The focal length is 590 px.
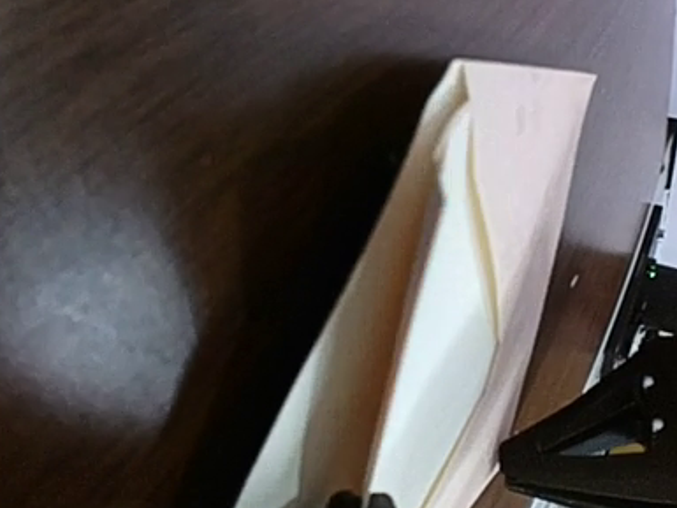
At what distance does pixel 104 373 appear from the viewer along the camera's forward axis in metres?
0.061

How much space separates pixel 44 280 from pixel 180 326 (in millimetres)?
20

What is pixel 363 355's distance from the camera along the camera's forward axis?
0.089 metres

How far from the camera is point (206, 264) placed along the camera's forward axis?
71mm

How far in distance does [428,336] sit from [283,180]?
0.130ft

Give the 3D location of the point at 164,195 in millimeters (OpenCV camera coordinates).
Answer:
(-19, -6, 62)

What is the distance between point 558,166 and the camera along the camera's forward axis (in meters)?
0.146

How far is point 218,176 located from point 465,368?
0.254 feet

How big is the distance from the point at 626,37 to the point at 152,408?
0.283 meters

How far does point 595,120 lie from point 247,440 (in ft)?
0.670

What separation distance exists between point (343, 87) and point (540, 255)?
9.4 centimetres

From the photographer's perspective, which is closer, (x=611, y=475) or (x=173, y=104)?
(x=173, y=104)

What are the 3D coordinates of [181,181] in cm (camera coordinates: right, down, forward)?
(-1.7, -0.8, 6.4)

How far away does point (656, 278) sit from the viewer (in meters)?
0.499

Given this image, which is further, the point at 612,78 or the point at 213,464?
the point at 612,78

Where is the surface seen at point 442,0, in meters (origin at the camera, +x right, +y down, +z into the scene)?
(0.019, -0.046, 0.100)

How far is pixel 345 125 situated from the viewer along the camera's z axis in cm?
8.6

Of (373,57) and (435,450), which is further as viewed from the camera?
(435,450)

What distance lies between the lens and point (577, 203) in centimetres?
23.0

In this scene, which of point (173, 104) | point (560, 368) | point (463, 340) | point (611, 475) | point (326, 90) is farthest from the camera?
point (560, 368)

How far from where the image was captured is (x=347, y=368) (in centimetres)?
8.7

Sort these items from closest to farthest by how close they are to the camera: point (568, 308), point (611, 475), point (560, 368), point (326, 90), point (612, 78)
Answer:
point (326, 90) → point (611, 475) → point (612, 78) → point (568, 308) → point (560, 368)

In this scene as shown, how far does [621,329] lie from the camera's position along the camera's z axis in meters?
0.476
